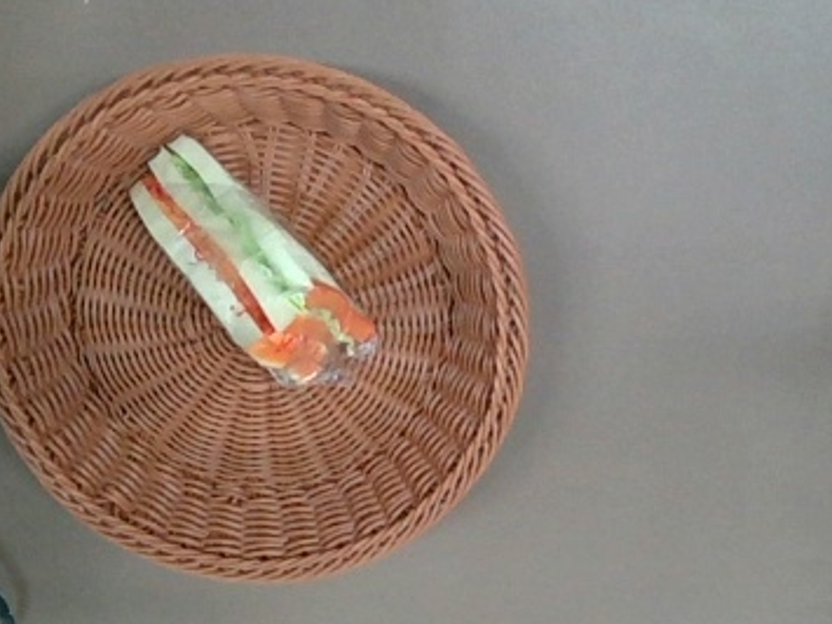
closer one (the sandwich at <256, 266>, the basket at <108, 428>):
the sandwich
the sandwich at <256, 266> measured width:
53 mm
